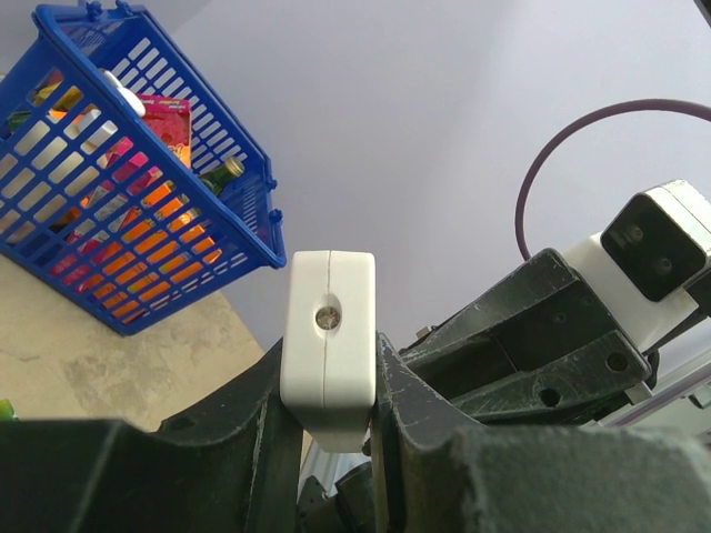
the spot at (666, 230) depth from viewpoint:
18.3 centimeters
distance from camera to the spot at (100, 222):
40.4 centimeters
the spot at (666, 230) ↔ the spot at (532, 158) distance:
61.4 centimeters
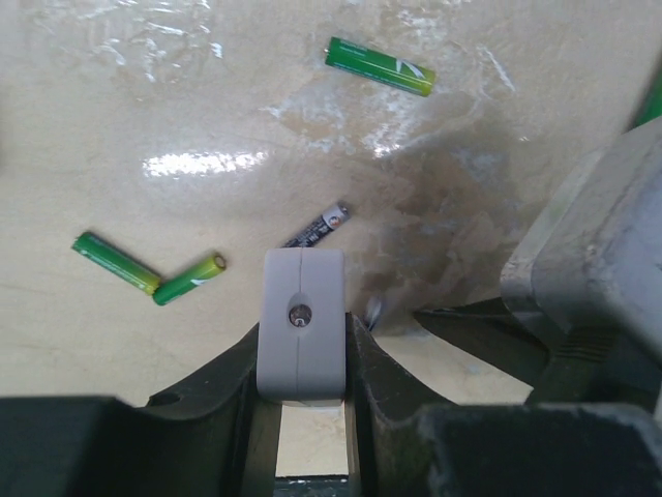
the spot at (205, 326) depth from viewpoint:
23.0 centimeters
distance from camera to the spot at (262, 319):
9.2 centimeters
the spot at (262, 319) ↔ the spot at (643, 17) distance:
18.0 centimeters
